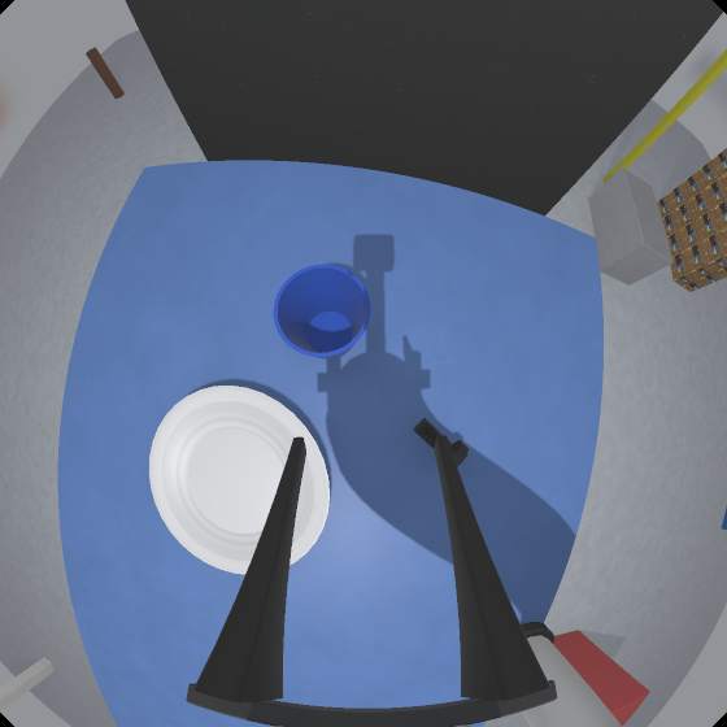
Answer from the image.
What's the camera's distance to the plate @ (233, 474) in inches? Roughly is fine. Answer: 11 in
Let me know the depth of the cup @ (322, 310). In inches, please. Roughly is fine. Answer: 11 in
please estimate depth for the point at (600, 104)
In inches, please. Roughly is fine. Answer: 9 in
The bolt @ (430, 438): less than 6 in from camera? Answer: no
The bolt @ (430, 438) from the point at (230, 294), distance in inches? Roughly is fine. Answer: 9 in
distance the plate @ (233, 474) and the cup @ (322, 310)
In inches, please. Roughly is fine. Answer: 7 in
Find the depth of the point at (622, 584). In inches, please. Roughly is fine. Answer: 40 in
